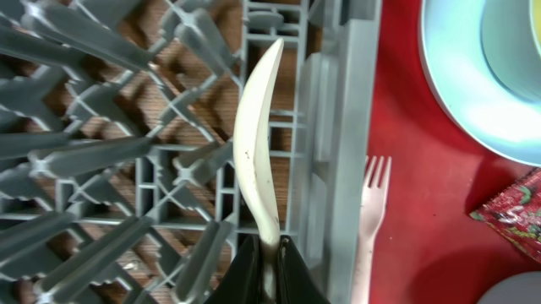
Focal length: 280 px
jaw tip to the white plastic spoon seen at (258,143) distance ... 3.7 cm
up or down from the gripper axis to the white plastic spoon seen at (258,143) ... up
